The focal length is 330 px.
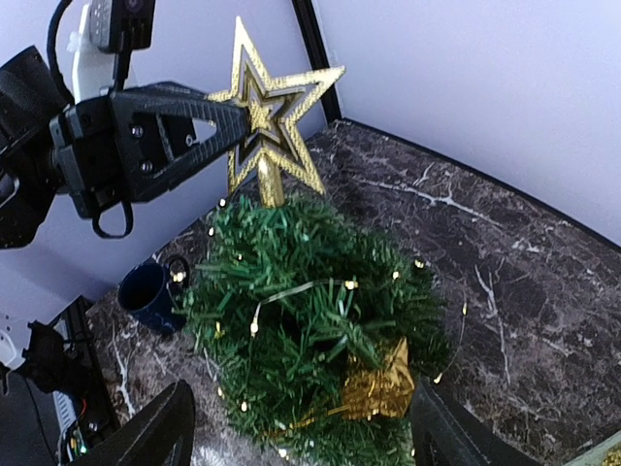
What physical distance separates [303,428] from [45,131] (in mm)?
259

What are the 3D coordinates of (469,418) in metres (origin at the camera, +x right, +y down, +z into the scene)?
(0.042, 0.046, 0.067)

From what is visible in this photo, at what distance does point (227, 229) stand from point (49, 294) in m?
0.620

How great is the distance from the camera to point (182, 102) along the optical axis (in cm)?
15.1

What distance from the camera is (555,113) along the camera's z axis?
0.357m

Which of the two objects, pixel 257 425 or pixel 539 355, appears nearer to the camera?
pixel 257 425

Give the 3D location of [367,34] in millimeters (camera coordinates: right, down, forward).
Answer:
(126, -379, 548)

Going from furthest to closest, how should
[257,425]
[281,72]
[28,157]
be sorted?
[281,72], [28,157], [257,425]

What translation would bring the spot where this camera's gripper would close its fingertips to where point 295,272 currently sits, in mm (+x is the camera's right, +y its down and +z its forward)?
(-3, -35, 53)

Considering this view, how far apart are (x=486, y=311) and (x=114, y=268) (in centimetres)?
67.7

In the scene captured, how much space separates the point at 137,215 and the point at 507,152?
2.272 feet

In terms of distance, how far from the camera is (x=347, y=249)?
173mm

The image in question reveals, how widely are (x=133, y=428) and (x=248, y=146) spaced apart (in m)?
0.134

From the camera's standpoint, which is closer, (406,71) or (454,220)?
(454,220)

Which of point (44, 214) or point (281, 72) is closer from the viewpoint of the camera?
point (44, 214)

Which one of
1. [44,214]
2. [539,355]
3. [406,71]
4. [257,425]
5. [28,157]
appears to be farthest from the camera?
[406,71]

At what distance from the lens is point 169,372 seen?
43.4cm

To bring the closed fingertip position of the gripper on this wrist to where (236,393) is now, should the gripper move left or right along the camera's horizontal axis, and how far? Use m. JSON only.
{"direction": "left", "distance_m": 0.036}

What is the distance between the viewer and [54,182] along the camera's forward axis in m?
0.210

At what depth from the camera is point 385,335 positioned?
0.150 meters

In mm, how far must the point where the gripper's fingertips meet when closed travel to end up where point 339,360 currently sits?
54

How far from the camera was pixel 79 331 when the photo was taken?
0.506 metres

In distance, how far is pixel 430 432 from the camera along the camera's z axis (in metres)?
0.080

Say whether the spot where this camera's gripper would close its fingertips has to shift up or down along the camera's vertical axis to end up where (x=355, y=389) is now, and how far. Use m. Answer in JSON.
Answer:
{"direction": "down", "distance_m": 0.022}

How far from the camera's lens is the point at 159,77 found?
51.1 centimetres

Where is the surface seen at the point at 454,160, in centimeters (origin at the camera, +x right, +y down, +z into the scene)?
(28.5, -13.6, 56.5)

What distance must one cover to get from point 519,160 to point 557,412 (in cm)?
38.6
